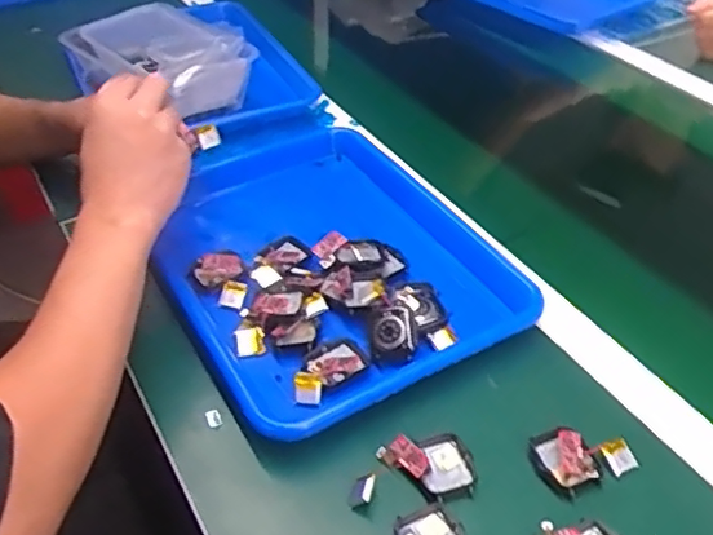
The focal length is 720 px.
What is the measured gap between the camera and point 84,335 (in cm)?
45.1

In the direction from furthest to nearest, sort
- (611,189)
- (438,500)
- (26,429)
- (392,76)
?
(392,76) → (611,189) → (438,500) → (26,429)

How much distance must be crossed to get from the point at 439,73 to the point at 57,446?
1.698 meters

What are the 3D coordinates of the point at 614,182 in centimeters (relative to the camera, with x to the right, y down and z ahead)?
(52.9, -17.4, 146.2)

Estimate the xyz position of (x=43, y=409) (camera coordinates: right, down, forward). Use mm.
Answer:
(-174, 79, 407)

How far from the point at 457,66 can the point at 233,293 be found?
150.1 centimetres

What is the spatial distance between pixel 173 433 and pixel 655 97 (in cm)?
126.9

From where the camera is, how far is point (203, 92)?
30.88 inches

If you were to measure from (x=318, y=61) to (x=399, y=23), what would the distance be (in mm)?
488

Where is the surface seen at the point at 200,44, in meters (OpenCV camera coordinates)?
(-0.169, -0.243, 0.789)

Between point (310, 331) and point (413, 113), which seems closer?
point (310, 331)

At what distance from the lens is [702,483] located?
46.4cm

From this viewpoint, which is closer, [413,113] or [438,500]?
[438,500]

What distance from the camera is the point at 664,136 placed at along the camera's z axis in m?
1.354

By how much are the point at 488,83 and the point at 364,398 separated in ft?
5.495

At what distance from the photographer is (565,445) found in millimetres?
481

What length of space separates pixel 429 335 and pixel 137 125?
26.2 centimetres

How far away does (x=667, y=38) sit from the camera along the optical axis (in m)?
1.013

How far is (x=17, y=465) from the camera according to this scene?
384mm

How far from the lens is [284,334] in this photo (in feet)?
1.816

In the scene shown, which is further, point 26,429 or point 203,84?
point 203,84

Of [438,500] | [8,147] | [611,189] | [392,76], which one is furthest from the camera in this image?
[392,76]

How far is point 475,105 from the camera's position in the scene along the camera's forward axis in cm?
208.2
